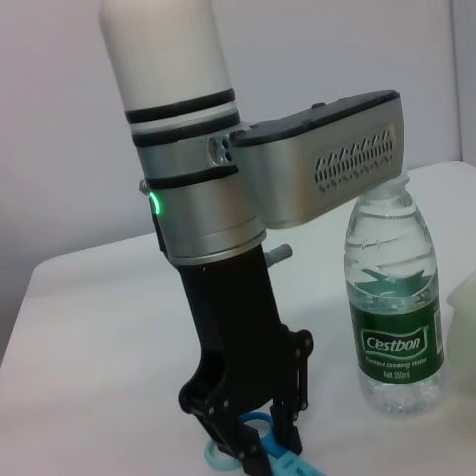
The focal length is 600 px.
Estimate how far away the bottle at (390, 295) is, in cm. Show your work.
Real size ≈ 5.6 cm
Endpoints: (349, 300), (437, 290)
Size in the image = √((437 - 349)² + (300 - 290)²) = 89 px
Depth = focal length × real size / size in the image = 600 × 5.6 / 89 = 37.8 cm
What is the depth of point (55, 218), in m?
0.783
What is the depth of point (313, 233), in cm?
71.1
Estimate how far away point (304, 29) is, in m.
0.768
